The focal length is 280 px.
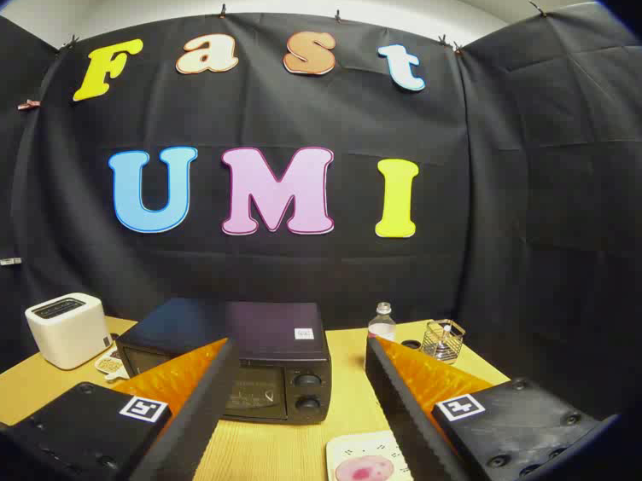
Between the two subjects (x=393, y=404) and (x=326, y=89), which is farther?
(x=326, y=89)

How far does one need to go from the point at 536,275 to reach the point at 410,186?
62.8cm

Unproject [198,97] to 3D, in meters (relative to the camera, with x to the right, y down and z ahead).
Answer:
(-0.403, -0.546, 0.752)

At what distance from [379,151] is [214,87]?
2.058ft

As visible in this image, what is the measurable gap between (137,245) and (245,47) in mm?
892

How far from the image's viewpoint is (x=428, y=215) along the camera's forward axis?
0.979 meters

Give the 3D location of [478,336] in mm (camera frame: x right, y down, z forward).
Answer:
(658, 461, 964)

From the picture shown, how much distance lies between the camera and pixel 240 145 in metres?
0.806

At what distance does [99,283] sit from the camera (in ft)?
2.402

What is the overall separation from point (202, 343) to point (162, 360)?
0.228 ft

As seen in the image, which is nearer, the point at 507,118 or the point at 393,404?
the point at 393,404

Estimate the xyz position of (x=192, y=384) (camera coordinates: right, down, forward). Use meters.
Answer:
(-0.050, 0.068, 0.090)

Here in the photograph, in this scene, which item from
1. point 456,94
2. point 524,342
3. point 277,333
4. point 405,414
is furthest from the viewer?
point 456,94

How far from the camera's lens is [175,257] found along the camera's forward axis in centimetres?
79.9

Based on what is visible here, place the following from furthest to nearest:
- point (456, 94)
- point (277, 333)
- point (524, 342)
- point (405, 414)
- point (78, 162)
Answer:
point (456, 94) → point (524, 342) → point (78, 162) → point (277, 333) → point (405, 414)

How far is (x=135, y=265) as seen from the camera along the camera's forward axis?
2.515 feet

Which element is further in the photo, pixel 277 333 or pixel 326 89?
pixel 326 89

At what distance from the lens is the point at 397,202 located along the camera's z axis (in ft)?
3.101

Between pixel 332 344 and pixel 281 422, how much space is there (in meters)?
0.366

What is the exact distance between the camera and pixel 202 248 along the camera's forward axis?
0.817 m

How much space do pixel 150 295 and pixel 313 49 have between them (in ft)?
3.870

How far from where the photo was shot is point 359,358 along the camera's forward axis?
0.632 m

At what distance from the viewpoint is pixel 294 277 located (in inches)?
34.99
